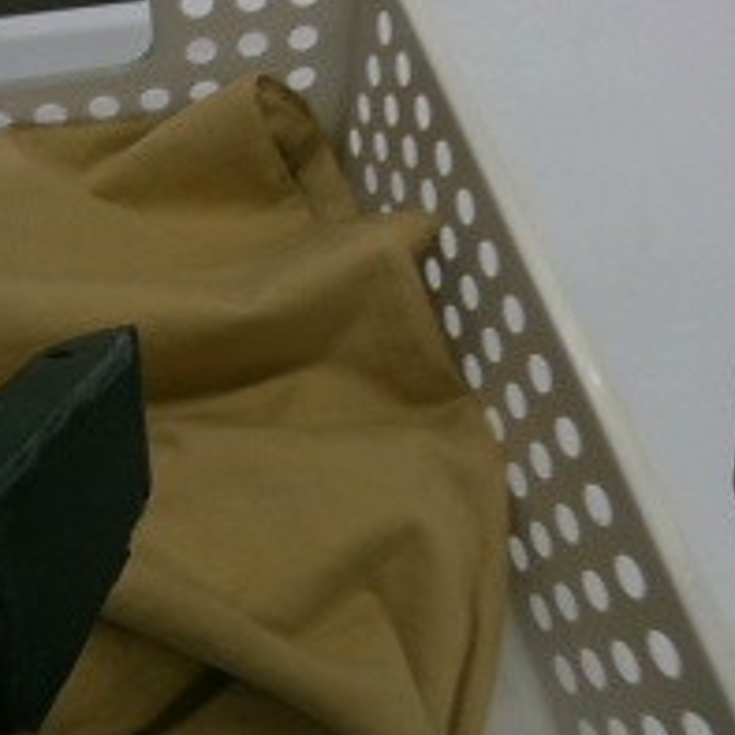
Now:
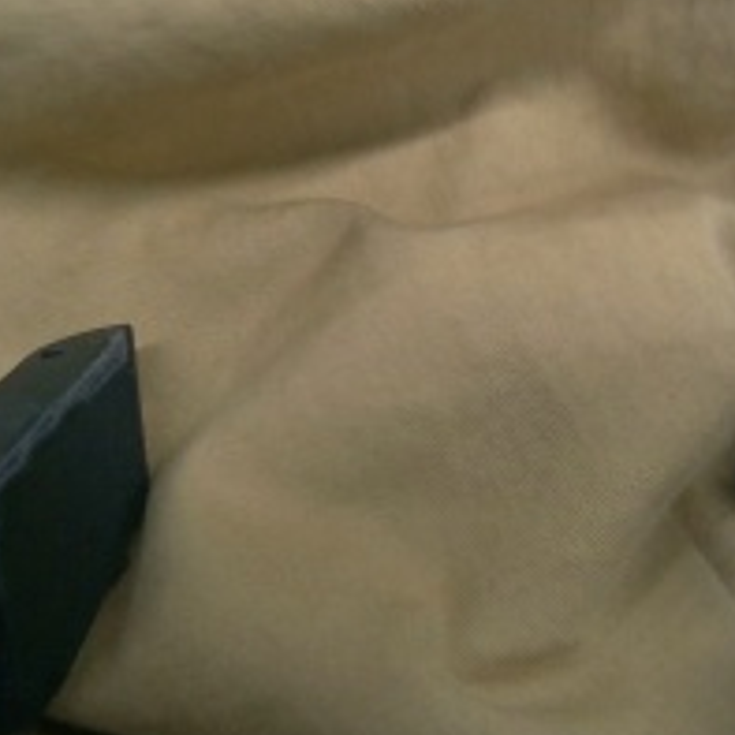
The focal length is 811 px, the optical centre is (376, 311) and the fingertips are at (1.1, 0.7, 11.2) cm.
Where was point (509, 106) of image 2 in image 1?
[302, 372]
